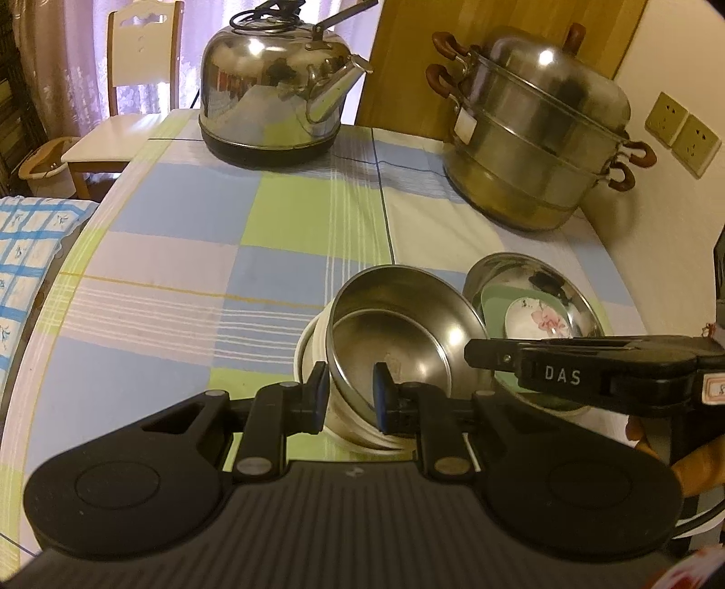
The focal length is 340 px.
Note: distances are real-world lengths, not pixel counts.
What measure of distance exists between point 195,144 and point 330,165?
0.219 metres

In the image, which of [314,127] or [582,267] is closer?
[314,127]

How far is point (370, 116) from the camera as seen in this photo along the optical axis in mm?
577

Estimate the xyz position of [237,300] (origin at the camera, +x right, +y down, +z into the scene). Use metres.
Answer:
(-0.111, 0.013, 0.311)

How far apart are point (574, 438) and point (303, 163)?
0.481 metres

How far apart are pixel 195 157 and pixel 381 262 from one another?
31.5cm

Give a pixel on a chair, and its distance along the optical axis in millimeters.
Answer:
(142,60), 955 millimeters

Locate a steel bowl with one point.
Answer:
[407,335]

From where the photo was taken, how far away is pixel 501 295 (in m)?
0.372

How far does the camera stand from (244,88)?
1.168 feet

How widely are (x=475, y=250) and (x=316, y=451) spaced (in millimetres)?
319

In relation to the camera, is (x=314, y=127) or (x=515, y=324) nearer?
(x=515, y=324)

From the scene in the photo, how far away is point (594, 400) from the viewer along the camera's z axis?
9.8cm

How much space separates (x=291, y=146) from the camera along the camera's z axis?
16.70 inches

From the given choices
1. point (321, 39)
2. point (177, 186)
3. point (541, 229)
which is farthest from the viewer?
point (541, 229)

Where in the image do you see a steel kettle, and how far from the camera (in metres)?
[271,90], 0.360 metres

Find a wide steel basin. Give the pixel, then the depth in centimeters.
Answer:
(584,308), 36.0 centimeters

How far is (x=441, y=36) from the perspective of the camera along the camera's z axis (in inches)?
15.30

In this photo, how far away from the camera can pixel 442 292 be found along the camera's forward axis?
0.733 ft

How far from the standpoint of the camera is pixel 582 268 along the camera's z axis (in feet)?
1.516

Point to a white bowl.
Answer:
[303, 357]

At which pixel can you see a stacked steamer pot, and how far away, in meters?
[534, 136], 0.356 meters

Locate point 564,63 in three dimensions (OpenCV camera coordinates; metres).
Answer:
(0.265, -0.281, 0.290)
